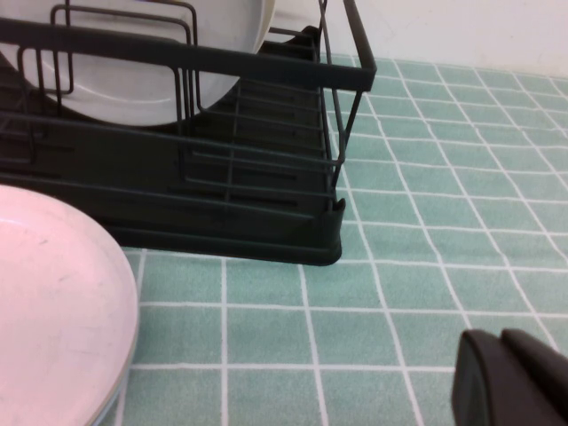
Which has more distance from the camera: the point at (94, 140) or the point at (416, 337)?
A: the point at (416, 337)
B: the point at (94, 140)
-> B
how far is it the point at (159, 172) to the point at (94, 140)
A: 90 millimeters
B: 54 millimeters
-> B
How far back from the lens is the point at (94, 43)?
A: 259 millimeters
B: 139 millimeters
-> A
Calculate the distance from the point at (508, 212) to the point at (440, 371).
A: 45 millimeters
B: 72 millimeters
C: 187 millimeters
D: 116 millimeters
-> C
From the point at (416, 337), how far is the point at (43, 383)?
A: 206 millimeters
B: 123 millimeters
-> A
which is nearer, the point at (440, 371) or the point at (43, 383)
A: the point at (43, 383)
B: the point at (440, 371)
-> A
